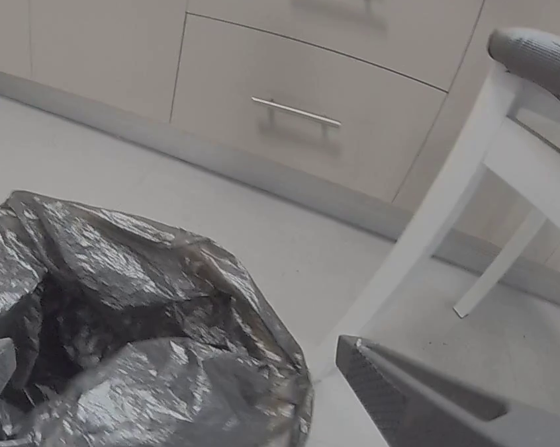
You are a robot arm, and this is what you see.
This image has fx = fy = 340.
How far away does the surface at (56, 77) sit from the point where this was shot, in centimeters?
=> 59.5 centimeters
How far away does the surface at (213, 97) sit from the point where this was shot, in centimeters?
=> 58.9 centimeters
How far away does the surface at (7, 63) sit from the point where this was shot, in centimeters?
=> 58.4 centimeters
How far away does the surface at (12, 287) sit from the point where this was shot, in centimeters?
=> 15.6 centimeters
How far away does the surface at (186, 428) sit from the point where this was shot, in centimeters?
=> 12.9 centimeters
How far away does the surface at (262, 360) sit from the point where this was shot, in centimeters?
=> 19.2 centimeters
